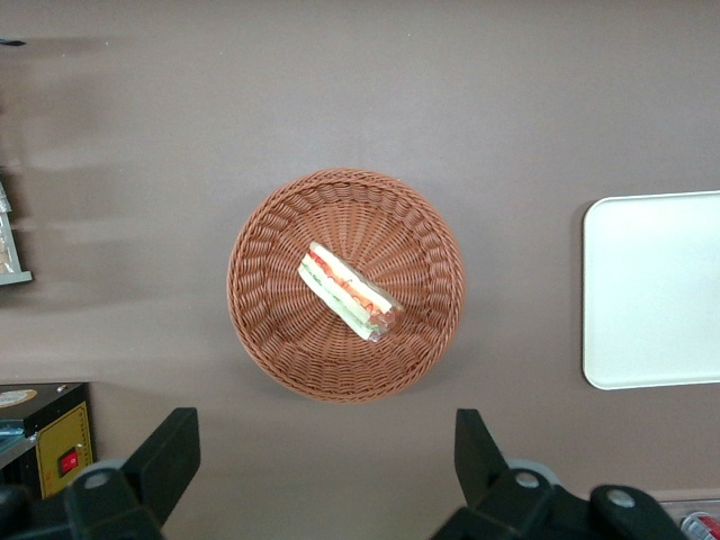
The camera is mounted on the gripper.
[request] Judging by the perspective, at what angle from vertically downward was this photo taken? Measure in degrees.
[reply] 6
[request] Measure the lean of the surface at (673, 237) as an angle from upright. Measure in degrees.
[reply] 89
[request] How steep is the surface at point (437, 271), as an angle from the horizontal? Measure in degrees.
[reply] 59
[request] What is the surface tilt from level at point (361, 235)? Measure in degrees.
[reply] 1
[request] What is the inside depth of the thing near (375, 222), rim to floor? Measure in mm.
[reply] 47
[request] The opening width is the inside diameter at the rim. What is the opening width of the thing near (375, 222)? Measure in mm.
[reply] 277
